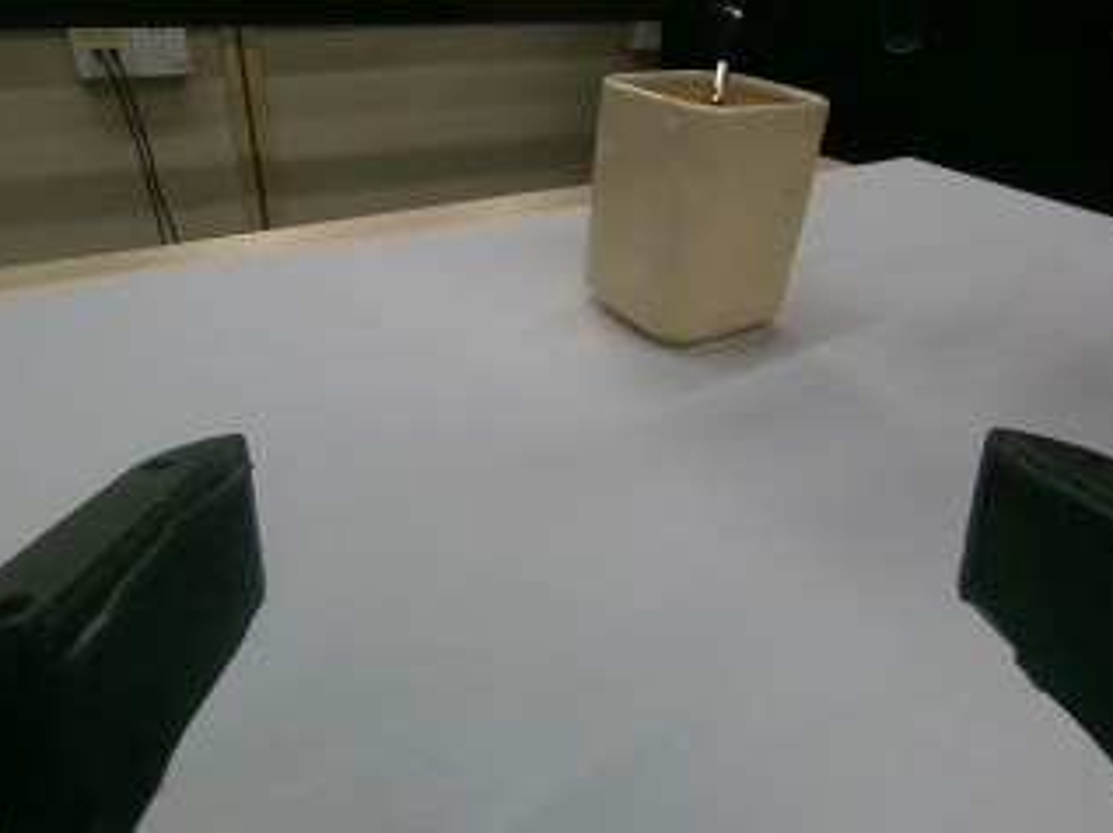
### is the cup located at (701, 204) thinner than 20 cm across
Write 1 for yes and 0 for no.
1

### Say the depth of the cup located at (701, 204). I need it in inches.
About 12.4 in.

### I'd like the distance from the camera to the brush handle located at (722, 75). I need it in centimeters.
I'd estimate 36.7 cm.

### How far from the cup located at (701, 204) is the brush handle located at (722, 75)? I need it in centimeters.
~9.6 cm

